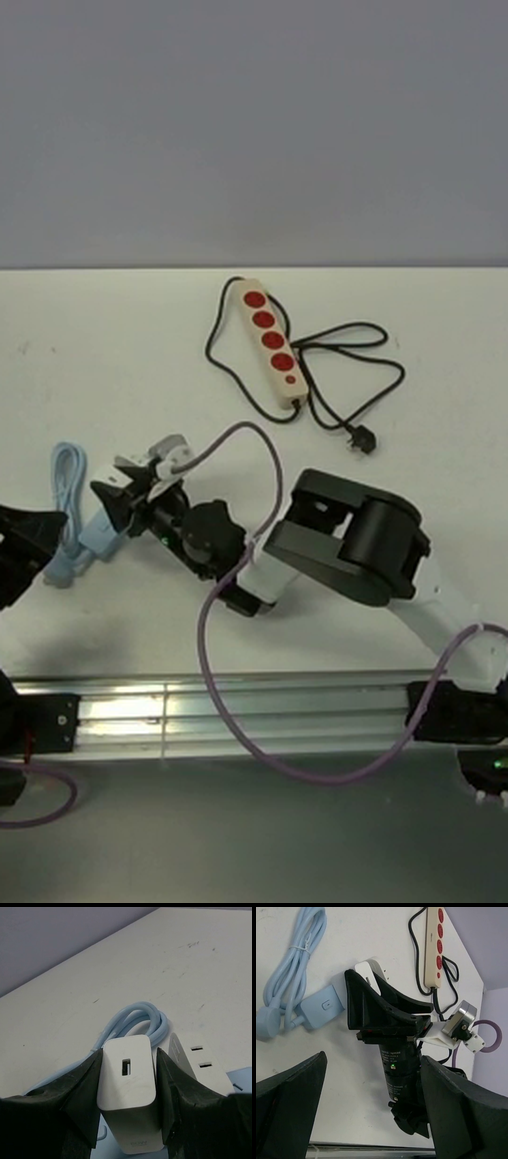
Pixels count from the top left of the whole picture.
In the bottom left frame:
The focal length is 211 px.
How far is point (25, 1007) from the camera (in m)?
0.465
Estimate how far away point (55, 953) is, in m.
0.581
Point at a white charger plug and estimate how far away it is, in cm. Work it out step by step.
Location: (126, 1099)
Endpoints: (97, 1098), (156, 1092)
Size in pixels = sqrt((156 - 97)^2 + (1098 - 1092)^2) = 59 px
Actual size: about 3.1 cm
Distance from the camera = focal length * actual size / size in pixels = 211 * 3.1 / 59 = 11.1 cm
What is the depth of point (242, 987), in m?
0.305
